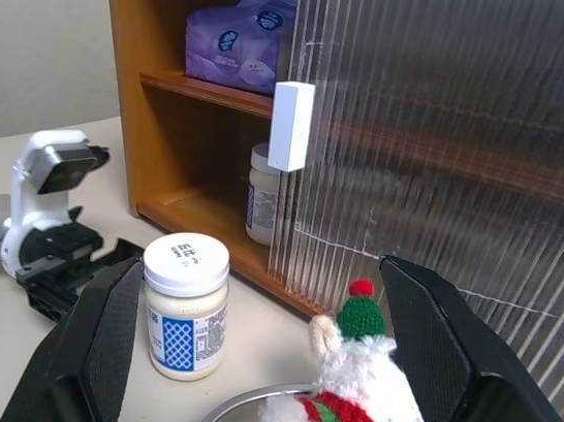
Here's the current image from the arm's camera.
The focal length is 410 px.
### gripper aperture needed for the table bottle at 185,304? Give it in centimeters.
5.1 cm

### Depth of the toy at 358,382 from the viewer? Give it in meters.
0.186 m

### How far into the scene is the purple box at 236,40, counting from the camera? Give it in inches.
13.1 in

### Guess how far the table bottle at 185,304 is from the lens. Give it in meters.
0.245 m

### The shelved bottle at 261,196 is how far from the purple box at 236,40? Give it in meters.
0.130 m

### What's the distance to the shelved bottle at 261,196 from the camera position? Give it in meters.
0.360 m

